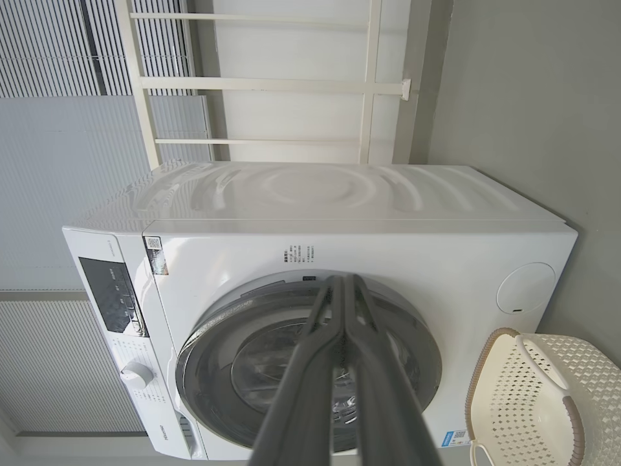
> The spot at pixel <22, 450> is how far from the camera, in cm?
177.2
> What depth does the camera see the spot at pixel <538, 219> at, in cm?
49.2
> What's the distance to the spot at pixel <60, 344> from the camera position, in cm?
155.1
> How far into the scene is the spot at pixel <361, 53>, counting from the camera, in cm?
106.2
